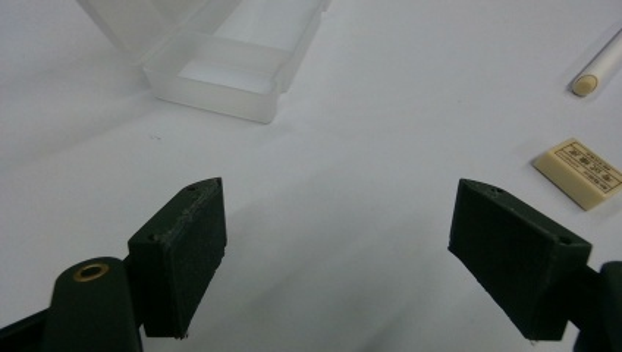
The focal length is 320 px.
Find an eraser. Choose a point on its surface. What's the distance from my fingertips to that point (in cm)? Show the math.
Where the fingertips would meet: at (338, 197), depth ≈ 11.4 cm
Eraser: at (580, 173), depth ≈ 15.1 cm
Ahead = object depth - fingertip depth = 15.1 - 11.4 = 3.7 cm
Right of the fingertips ≈ 11.9 cm
Down from the fingertips ≈ -0.9 cm
Straight-line distance = √(ahead² + right² + down²) = √(3.7² + 11.9² + (-0.9)²) = 12.5 cm
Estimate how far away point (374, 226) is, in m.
0.144
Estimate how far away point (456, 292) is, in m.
0.128
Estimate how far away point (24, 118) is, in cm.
17.2
